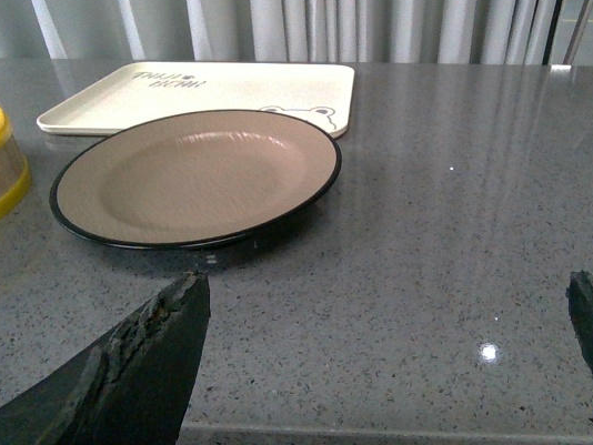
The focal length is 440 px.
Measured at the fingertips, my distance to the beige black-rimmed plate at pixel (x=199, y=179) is 12.7 inches.
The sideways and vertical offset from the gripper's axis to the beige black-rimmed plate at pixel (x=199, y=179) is 5.4 inches to the left and 4.8 inches down.
